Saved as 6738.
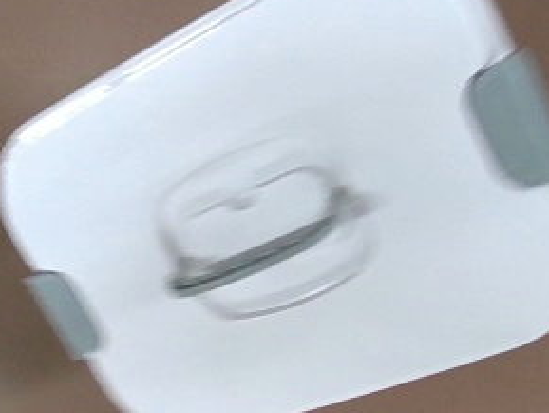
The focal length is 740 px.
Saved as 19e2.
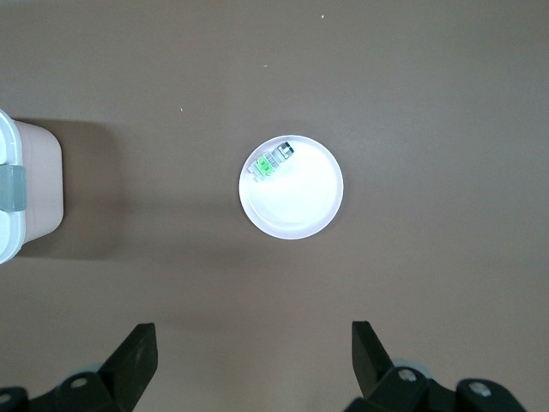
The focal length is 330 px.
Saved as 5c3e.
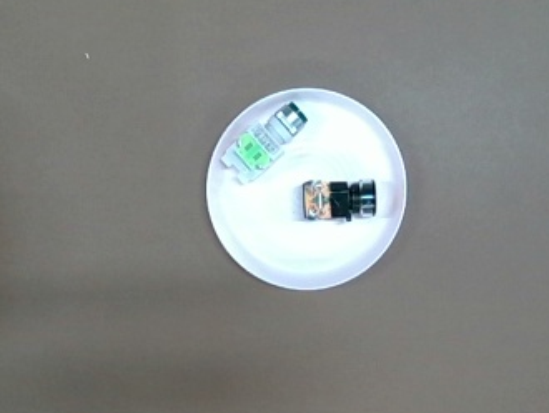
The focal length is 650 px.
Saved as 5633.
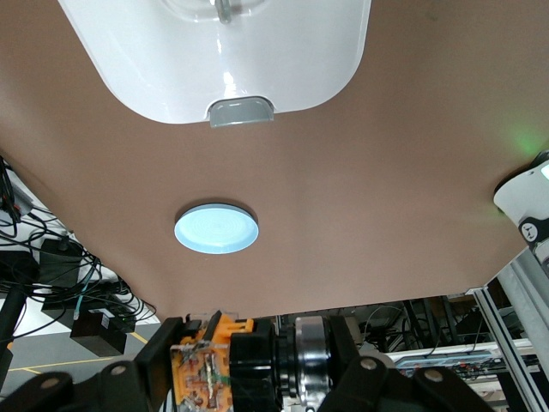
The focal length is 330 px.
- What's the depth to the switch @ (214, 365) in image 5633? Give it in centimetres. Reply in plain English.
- From the lens, the switch @ (214, 365) in image 5633 is about 13.0 cm away.
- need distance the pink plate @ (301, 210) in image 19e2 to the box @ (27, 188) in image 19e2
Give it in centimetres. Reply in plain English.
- The estimated distance from the box @ (27, 188) in image 19e2 to the pink plate @ (301, 210) in image 19e2 is 43.6 cm.
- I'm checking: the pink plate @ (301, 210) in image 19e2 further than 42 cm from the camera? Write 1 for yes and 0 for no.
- 1
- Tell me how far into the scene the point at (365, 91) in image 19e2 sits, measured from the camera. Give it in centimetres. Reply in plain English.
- Relative to the camera, the point at (365, 91) in image 19e2 sits at a depth of 58.1 cm.
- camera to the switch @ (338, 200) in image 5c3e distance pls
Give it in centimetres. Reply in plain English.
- Along the camera's viewing axis, the switch @ (338, 200) in image 5c3e is 59.2 cm out.
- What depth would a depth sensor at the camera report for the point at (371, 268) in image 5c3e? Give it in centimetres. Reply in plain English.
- The range from the camera to the point at (371, 268) in image 5c3e is 61.4 cm.
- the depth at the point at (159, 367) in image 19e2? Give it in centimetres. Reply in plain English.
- Looking through the camera, the point at (159, 367) in image 19e2 is about 65.0 cm away.
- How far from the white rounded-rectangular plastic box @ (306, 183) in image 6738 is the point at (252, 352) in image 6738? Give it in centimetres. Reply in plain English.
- The vector from the point at (252, 352) in image 6738 to the white rounded-rectangular plastic box @ (306, 183) in image 6738 has a length of 12.2 cm.
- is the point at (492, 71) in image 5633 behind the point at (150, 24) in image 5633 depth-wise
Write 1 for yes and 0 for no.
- 1
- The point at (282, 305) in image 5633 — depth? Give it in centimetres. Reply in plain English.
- Relative to the camera, the point at (282, 305) in image 5633 sits at a depth of 120.1 cm.
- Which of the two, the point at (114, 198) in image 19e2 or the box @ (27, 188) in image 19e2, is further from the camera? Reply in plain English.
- Of the point at (114, 198) in image 19e2 and the box @ (27, 188) in image 19e2, the one sitting further away is the point at (114, 198) in image 19e2.
